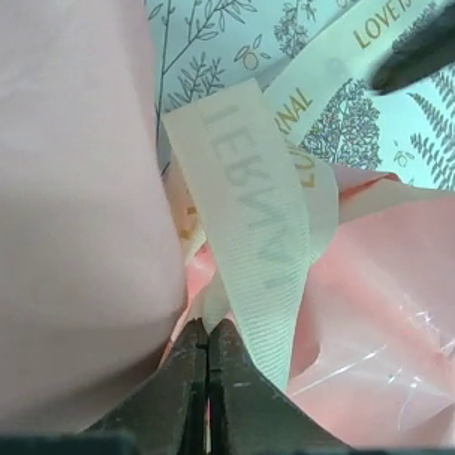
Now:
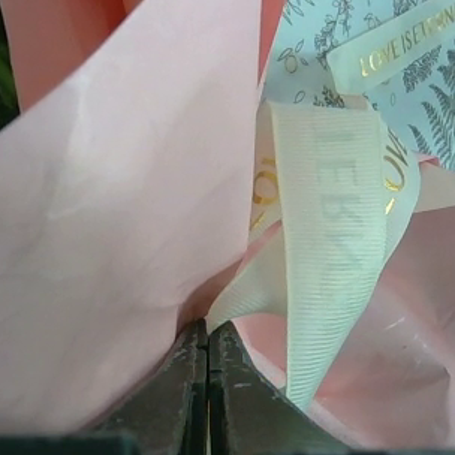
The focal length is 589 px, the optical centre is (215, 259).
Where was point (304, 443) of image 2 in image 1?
on the gripper
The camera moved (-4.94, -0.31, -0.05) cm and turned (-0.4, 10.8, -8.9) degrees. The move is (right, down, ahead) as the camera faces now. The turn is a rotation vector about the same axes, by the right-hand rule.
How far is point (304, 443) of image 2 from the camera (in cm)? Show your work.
In image 1: it moves with the camera, so can't triangulate
Estimated depth ≈ 3.4 cm
